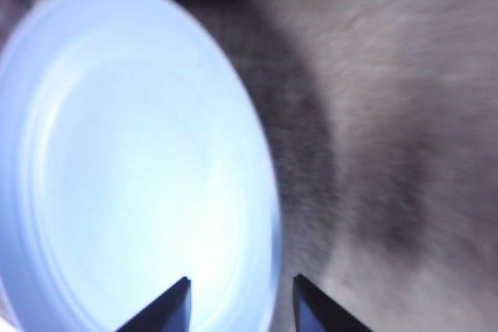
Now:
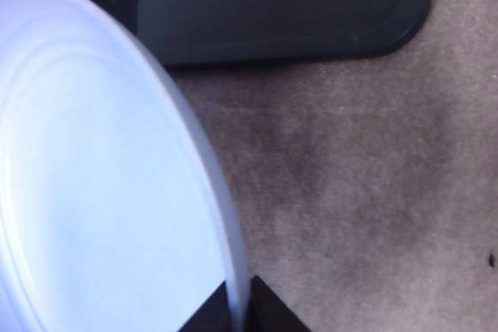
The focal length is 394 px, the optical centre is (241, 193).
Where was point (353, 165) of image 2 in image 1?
[391, 161]
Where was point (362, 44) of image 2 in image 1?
out of view
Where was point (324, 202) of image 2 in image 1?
[342, 209]
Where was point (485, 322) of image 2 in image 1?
out of view
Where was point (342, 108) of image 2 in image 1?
[381, 70]
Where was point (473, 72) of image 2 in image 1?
out of view
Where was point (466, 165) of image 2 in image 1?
out of view
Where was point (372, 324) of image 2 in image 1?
out of view
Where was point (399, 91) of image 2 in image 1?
[480, 48]
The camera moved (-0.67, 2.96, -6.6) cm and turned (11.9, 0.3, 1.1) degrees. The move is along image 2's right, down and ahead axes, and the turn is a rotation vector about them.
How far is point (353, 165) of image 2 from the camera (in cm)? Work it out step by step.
Match in image 1: (391, 161)
Lens distortion: small
Corrected for the turn = (391, 161) rotated by (-11.9, -0.3, -1.1) degrees = (389, 240)
Disparity in y = 240 - 165 = 75 px
Pixels from centre = 240 - 193 = 47 px
Depth = (focal length * move down - pixels from centre * move ahead) / disparity = (394 * 2.96 - 47 * (-6.6)) / 75 = (1166.24 - (-310.2)) / 75 = 1476.44 / 75 = 19.7 cm
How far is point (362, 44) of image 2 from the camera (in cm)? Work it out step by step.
Match in image 1: out of view, so can't triangulate
Estimated depth ≈ 19.1 cm
